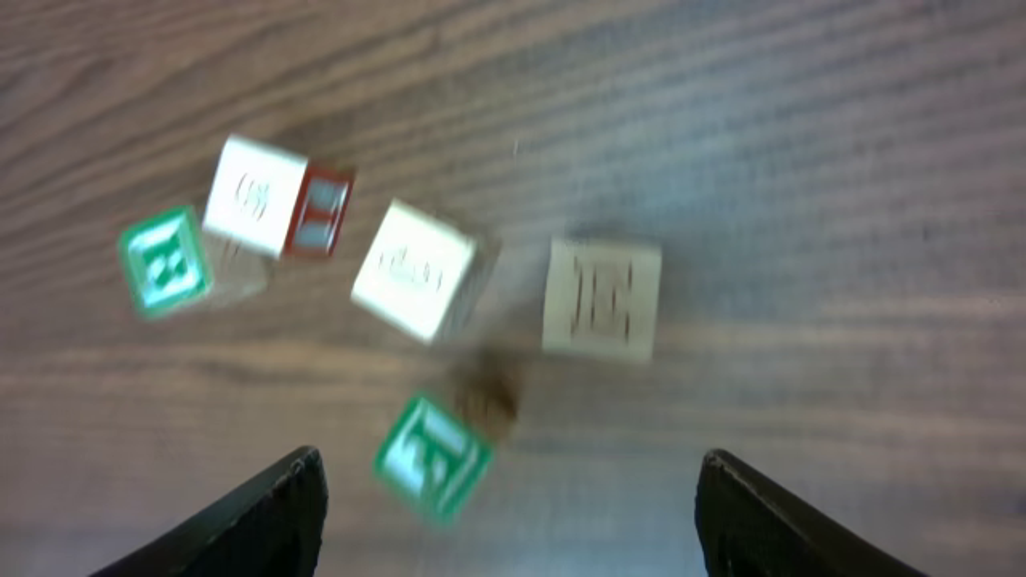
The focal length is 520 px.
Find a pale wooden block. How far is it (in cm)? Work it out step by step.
Location: (603, 273)
Endpoints: (596, 356), (607, 243)
Span in the image = √((607 − 596)² + (356 − 243)²) = 114 px
True span ≈ 3.1 cm
Distance = focal length × true span ÷ span in the image = 520 × 3.1 ÷ 114 = 14.1 cm
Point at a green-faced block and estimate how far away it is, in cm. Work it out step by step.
Location: (433, 459)
Endpoints: (391, 433), (474, 488)
Span in the image = √((474 − 391)² + (488 − 433)²) = 100 px
True span ≈ 2.9 cm
Distance = focal length × true span ÷ span in the image = 520 × 2.9 ÷ 100 = 15.1 cm
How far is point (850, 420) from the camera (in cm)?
15.5
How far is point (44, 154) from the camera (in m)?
0.217
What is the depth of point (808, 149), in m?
0.155
